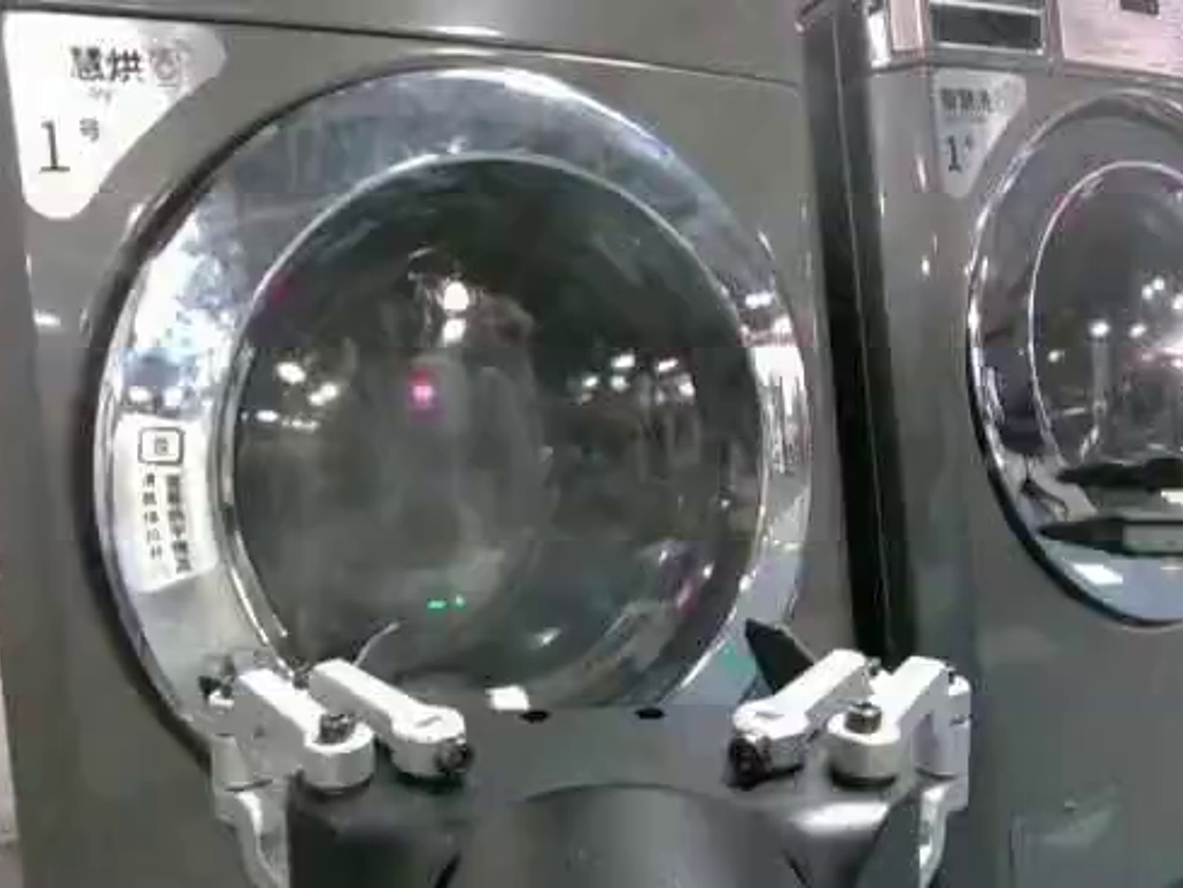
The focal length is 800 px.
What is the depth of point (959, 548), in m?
0.77
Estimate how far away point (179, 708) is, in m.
0.49
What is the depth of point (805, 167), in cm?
72.6
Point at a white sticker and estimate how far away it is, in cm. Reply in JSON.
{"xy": [981, 97], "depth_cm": 78.5}
